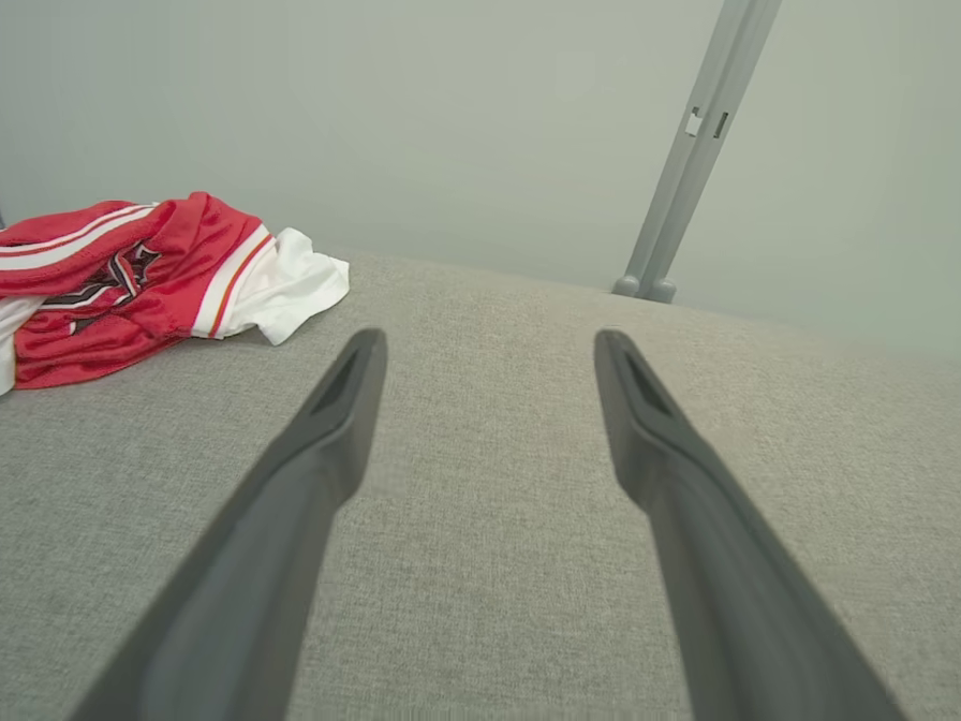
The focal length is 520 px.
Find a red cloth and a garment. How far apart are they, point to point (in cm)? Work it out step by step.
Red cloth: at (133, 266), depth ~ 29.3 cm
Garment: at (42, 304), depth ~ 27.1 cm
Gap in the image plane ~ 4.3 cm
Depth gap = 29.3 - 27.1 = 2.2 cm
Distance = sqrt(gap in the image plane**2 + depth gap**2) = sqrt(4.3**2 + 2.2**2) = 4.8 cm
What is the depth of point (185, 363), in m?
0.290
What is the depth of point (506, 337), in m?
0.363
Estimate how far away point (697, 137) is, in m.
0.682
